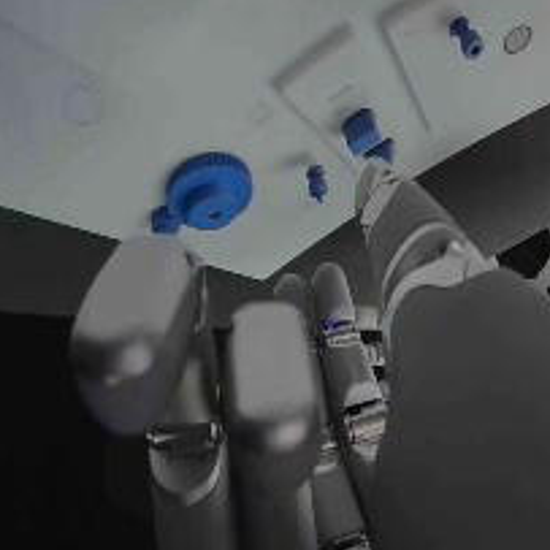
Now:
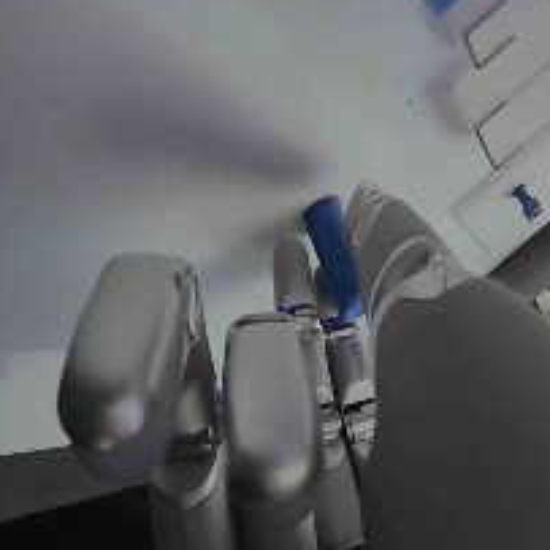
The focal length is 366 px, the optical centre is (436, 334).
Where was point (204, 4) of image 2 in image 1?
out of view
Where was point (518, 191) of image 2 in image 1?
[459, 24]
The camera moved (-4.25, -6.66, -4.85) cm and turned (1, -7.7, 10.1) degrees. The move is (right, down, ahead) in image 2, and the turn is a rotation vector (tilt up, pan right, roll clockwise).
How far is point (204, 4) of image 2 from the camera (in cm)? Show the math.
In image 1: out of view, so can't triangulate
Depth by eye ≈ 5.8 cm
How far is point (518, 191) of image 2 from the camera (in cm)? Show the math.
In image 1: (459, 24)
Lens distortion: too large to triangulate
Depth by eye ≈ 23.3 cm
